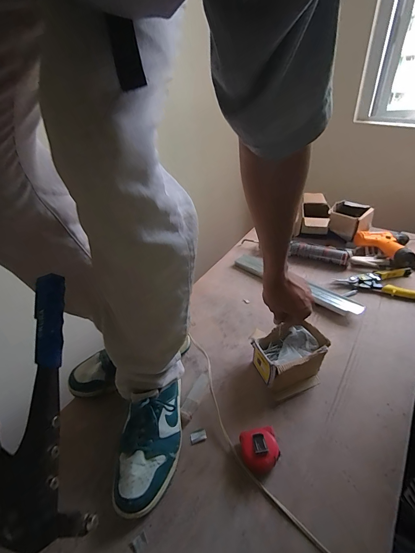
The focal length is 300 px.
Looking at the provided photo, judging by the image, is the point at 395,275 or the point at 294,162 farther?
the point at 395,275

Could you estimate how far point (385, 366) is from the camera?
0.673 meters

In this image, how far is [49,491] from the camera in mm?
271

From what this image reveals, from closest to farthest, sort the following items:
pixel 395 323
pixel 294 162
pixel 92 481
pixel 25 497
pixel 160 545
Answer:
1. pixel 25 497
2. pixel 294 162
3. pixel 160 545
4. pixel 92 481
5. pixel 395 323

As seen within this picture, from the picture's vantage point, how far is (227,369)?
2.243ft

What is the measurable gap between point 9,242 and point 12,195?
61 millimetres

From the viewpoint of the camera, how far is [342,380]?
25.88 inches

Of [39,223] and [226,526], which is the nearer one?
[39,223]

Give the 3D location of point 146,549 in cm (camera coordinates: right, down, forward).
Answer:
(-9.0, 40.5, 44.9)

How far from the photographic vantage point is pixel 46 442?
28.1cm

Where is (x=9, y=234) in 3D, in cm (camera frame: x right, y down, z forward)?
(-25.4, -5.4, 38.9)

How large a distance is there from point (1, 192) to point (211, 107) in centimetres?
111.7

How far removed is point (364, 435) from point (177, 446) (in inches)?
13.55

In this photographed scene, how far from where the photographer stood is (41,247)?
1.360ft

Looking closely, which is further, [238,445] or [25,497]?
[238,445]

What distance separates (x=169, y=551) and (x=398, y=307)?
0.753 meters

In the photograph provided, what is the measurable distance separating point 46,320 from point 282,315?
0.389 meters

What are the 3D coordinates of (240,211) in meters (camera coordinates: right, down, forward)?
(0.148, -0.291, 1.360)

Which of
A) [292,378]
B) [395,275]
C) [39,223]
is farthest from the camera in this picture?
[395,275]

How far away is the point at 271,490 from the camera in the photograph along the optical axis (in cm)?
50.3

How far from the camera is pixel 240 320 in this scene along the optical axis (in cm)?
79.5

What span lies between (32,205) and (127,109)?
0.700ft

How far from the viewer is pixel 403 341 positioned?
732 mm
